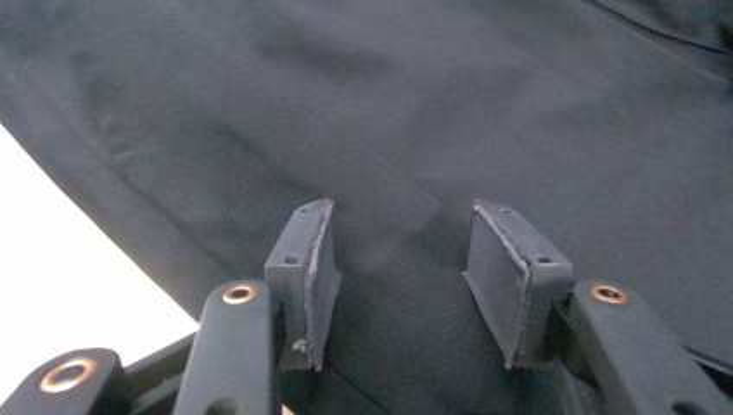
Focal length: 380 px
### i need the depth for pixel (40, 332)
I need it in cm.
Around 11.2cm.

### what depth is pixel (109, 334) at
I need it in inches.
Around 4.4in.

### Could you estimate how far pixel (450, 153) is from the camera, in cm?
Around 14.8cm.

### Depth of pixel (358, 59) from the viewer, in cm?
Around 16.7cm.

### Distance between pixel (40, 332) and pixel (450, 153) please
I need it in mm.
Around 149mm.

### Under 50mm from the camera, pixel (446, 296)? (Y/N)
N.

